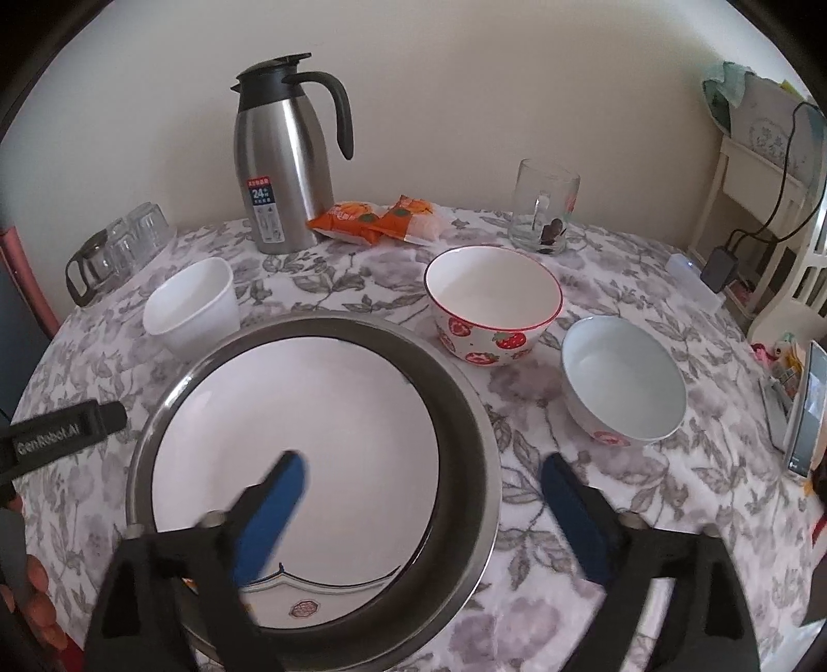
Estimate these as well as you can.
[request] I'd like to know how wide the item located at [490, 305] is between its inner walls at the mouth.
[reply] roughly 10.9 cm
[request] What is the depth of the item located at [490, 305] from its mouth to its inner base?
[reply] roughly 5.4 cm
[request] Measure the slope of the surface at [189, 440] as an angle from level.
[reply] roughly 45 degrees
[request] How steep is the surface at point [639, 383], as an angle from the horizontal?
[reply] roughly 39 degrees
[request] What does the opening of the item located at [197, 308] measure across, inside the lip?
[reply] roughly 10.7 cm
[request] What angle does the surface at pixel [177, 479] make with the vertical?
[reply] roughly 44 degrees
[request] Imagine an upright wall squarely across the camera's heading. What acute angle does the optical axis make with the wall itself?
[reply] roughly 44 degrees
